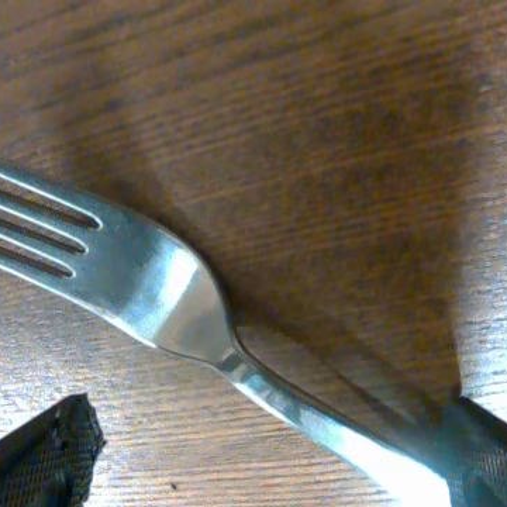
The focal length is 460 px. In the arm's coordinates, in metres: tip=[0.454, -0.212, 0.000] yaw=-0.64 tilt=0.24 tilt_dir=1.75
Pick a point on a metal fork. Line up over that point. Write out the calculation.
Metal fork: pixel (134, 275)
Where the gripper would land: (268, 399)
Offset right in the image ≈ -0.030 m
Offset up in the image ≈ 0.028 m
Image right, in the arm's axes = (cos(yaw), sin(yaw)) = (cos(-0.64), sin(-0.64)) = (0.802, -0.597)
Image up, in the arm's axes = (-sin(yaw), cos(yaw)) = (0.597, 0.802)
Move = offset right · image right + offset up · image up = -0.030 · (0.802, -0.597) + 0.028 · (0.597, 0.802) = (-0.007, 0.040) m
Target = tip + move = (0.454, -0.212) + (-0.007, 0.040) = (0.447, -0.172) m
Length of the move = √((-0.007)² + 0.040²) = 0.041 m
Lined up before moving (within 0.02 m)? 0.041 ≥ 0.02, so no
